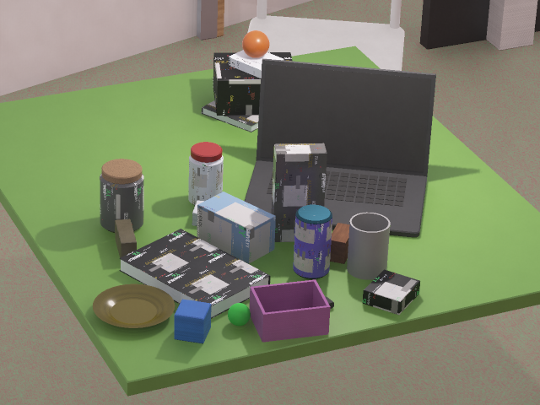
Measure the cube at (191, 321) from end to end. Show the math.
Actual size ≈ 6.8 cm
Edges: (189, 341), (195, 301)
Apparent size = sqrt((195 - 189)^2 + (341 - 301)^2) = 40 px
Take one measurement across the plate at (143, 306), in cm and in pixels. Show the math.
Actual size ≈ 14.1 cm
Edges: (93, 306), (174, 306)
Apparent size = 174 - 93 = 81 px
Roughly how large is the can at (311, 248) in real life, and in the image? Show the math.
Actual size ≈ 13.3 cm
Edges: (310, 279), (314, 205)
Apparent size = sqrt((314 - 310)^2 + (279 - 205)^2) = 74 px
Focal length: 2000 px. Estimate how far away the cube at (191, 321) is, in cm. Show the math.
Depth = focal length * actual size / apparent size = 2000 * 6.8 / 40 = 340.0 cm
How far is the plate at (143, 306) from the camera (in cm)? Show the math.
Depth = focal length * actual size / apparent size = 2000 * 14.1 / 81 = 348.1 cm
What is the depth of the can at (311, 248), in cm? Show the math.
Depth = focal length * actual size / apparent size = 2000 * 13.3 / 74 = 359.5 cm
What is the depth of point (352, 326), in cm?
347.3
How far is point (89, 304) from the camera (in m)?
3.505
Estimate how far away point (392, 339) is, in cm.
509.9
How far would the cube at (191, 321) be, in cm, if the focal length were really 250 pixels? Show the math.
Depth = focal length * actual size / apparent size = 250 * 6.8 / 40 = 42.5 cm
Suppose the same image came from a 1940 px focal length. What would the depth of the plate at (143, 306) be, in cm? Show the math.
Depth = focal length * actual size / apparent size = 1940 * 14.1 / 81 = 337.7 cm
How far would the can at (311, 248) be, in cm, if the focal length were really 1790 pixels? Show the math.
Depth = focal length * actual size / apparent size = 1790 * 13.3 / 74 = 321.7 cm
